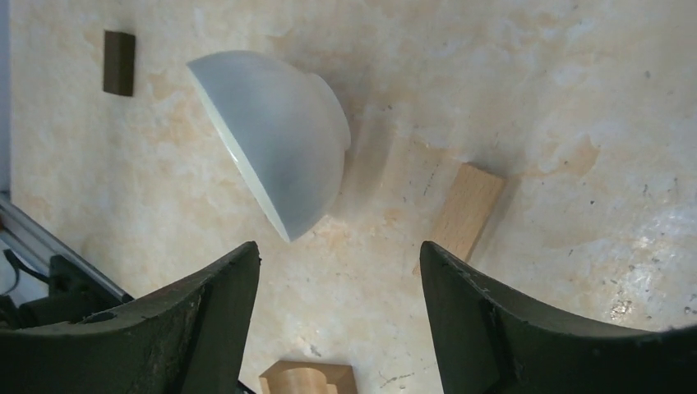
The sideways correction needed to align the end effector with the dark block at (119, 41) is 21.6 centimetres left.
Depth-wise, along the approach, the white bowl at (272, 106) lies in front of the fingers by 6.2 centimetres.
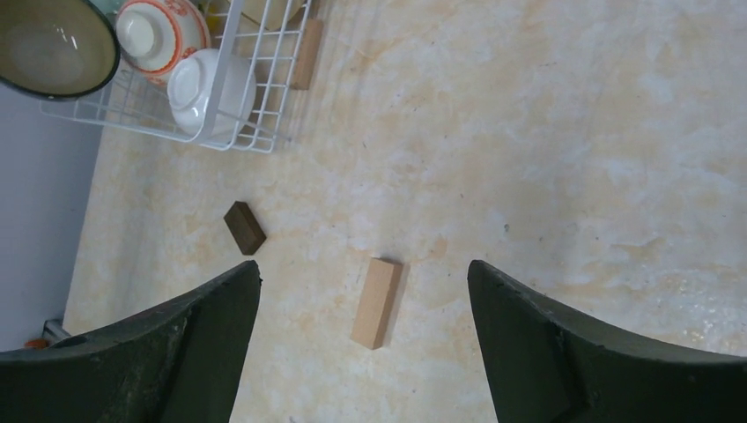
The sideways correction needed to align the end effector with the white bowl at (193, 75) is 18.7 centimetres left.
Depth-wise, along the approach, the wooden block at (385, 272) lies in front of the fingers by 9.1 centimetres.
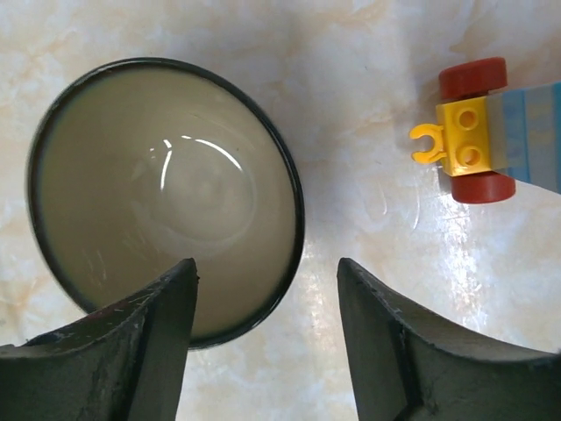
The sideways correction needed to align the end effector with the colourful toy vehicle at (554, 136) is 8.2 centimetres right.
